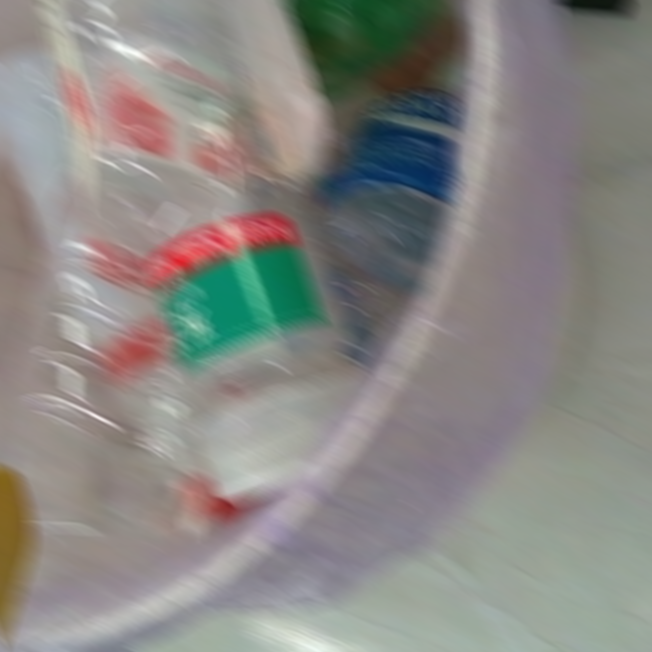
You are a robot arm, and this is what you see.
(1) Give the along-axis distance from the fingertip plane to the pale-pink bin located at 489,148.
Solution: Approximately 5.7 cm.
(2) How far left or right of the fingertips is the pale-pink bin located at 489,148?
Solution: Roughly 2.8 cm right for the pale-pink bin located at 489,148.
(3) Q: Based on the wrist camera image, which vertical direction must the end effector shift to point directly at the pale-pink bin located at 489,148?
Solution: Up, toward the pale-pink bin located at 489,148.
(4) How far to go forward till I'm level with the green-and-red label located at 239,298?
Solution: About 6.3 cm.
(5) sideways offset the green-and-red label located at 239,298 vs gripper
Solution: 2.1 cm left, approximately.
